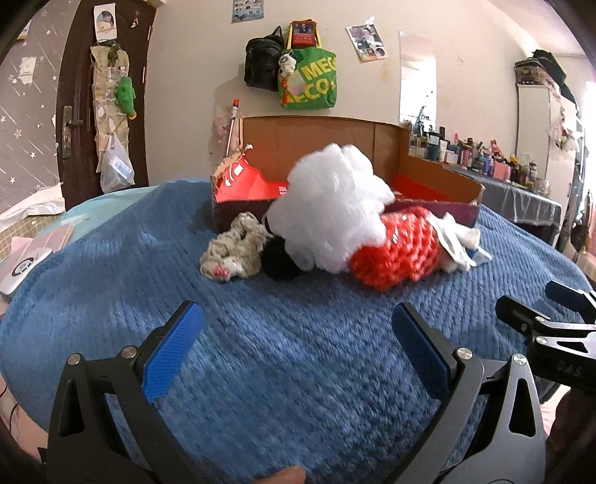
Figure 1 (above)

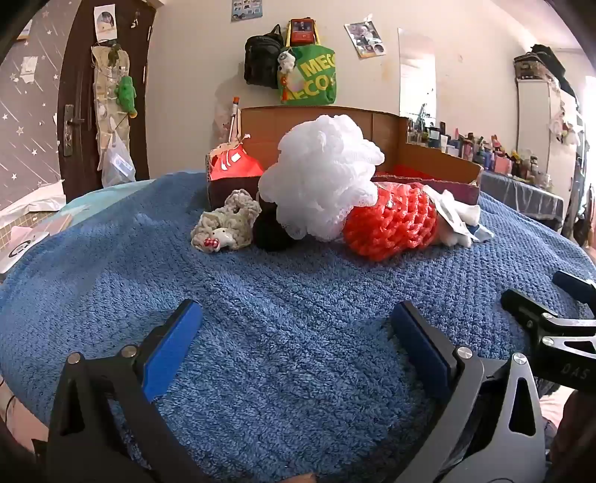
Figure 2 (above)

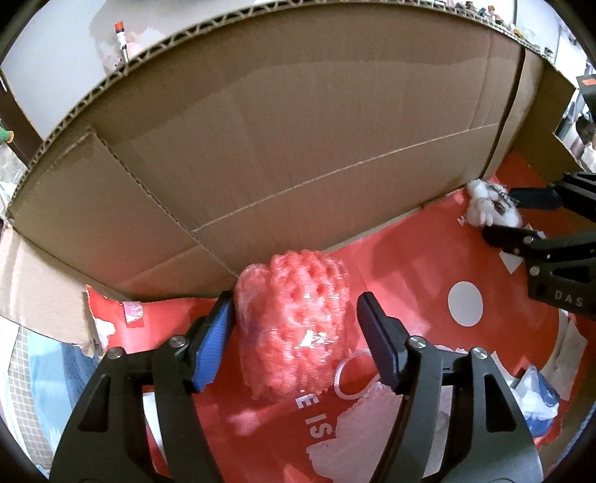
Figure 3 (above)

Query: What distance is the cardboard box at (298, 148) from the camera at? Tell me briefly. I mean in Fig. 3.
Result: About 3.1 inches.
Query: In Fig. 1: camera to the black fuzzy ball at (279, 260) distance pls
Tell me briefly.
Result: Somewhere near 7.0 inches.
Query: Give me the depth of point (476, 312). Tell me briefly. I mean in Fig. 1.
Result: Depth: 5.1 inches.
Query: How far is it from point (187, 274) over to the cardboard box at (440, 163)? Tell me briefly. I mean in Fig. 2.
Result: 15.9 inches or so.
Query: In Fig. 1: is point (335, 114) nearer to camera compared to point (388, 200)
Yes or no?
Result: No
